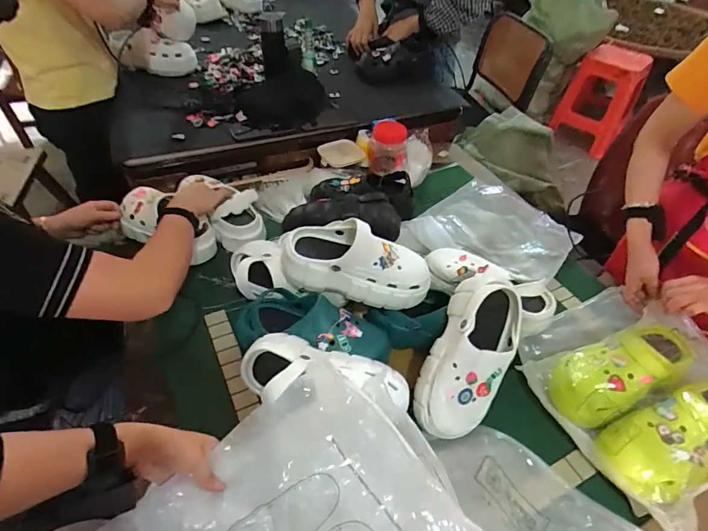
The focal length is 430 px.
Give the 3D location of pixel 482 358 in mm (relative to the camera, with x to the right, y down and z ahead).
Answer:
(186, 135, 625)

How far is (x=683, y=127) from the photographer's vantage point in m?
0.749

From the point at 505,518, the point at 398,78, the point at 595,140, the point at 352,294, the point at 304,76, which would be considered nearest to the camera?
the point at 505,518

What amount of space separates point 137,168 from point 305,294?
0.547 meters

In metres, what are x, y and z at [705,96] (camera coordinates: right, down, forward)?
(0.574, -0.275, 0.706)

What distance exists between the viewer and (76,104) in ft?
3.471

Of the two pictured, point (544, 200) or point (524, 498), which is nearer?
point (524, 498)

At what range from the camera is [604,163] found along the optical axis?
131.2 centimetres

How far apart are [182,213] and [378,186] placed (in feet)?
1.463

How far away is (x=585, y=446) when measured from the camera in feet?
2.054

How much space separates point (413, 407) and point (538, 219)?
1.869ft

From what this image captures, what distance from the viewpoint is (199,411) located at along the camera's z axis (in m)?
0.697

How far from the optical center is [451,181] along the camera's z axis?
1.135m

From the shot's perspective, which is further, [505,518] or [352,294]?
[352,294]

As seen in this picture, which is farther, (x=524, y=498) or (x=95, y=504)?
(x=524, y=498)

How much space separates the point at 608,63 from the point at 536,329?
1975mm

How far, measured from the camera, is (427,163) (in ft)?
3.753

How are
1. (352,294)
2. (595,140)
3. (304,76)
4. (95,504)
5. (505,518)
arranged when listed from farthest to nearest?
(595,140) > (304,76) > (352,294) > (505,518) > (95,504)

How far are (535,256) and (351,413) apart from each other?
58.8 cm

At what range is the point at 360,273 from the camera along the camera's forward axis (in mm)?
685

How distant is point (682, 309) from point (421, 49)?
3.063 ft

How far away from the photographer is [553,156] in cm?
234.4

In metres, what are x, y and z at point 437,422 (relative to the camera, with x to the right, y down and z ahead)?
(0.121, 0.229, 0.629)
